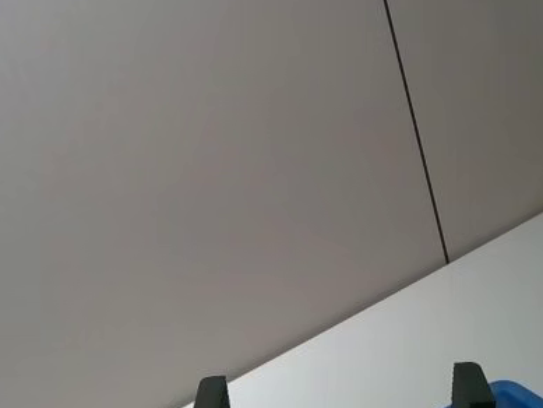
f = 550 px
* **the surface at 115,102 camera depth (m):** 0.49
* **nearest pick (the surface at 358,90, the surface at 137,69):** surface at 137,69
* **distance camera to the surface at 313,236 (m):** 0.59
